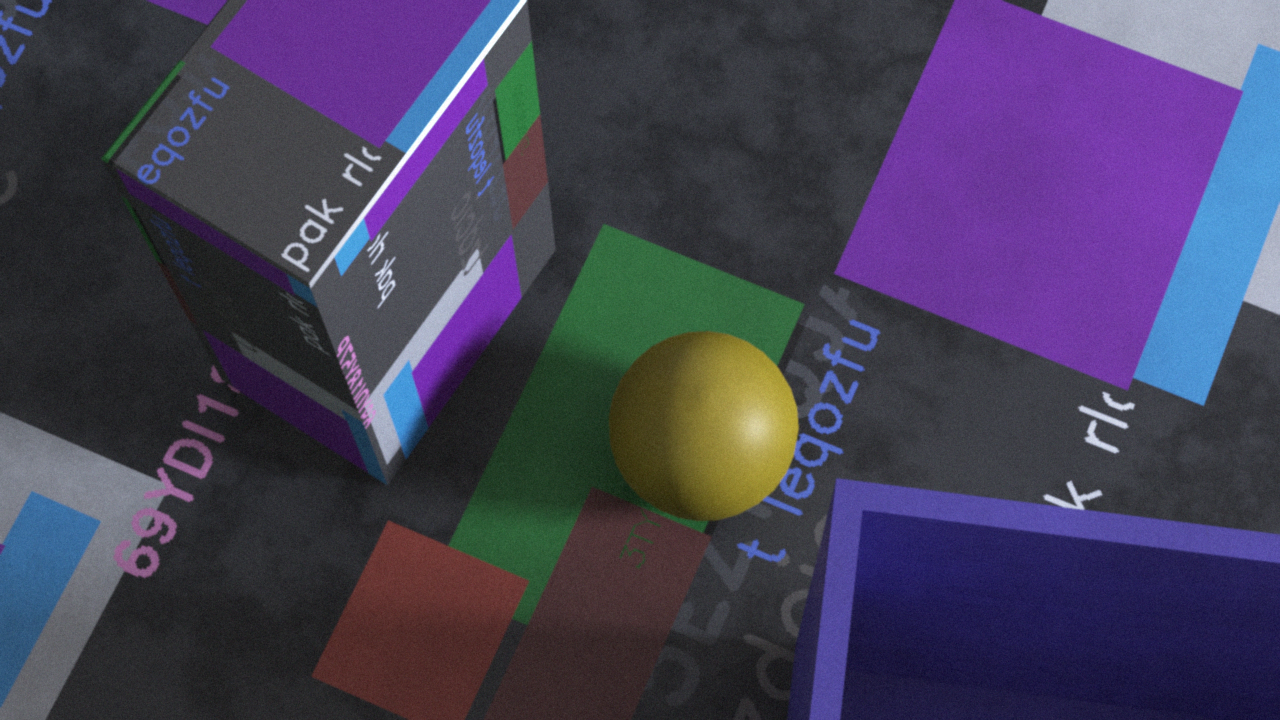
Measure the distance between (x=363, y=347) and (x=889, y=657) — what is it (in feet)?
0.584

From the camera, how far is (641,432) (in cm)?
65.7

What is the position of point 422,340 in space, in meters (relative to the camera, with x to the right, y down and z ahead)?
(-0.063, -0.006, 0.652)

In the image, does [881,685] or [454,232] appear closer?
[454,232]

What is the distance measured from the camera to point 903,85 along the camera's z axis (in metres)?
0.748

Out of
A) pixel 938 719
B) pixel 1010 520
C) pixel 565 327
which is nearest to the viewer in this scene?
pixel 1010 520

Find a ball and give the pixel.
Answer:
(703, 426)

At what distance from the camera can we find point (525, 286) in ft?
2.361

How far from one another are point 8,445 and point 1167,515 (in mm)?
361

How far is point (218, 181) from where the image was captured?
21.93 inches

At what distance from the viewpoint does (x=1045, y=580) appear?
1.826ft

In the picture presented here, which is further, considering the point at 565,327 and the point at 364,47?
the point at 565,327

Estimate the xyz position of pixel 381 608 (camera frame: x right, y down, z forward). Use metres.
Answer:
(-0.079, 0.076, 0.689)

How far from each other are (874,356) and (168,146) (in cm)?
25.1

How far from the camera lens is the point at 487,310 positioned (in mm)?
696

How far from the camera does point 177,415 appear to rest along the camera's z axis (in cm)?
71.1

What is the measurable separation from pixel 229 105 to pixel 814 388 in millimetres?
228

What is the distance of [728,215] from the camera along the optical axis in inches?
28.85
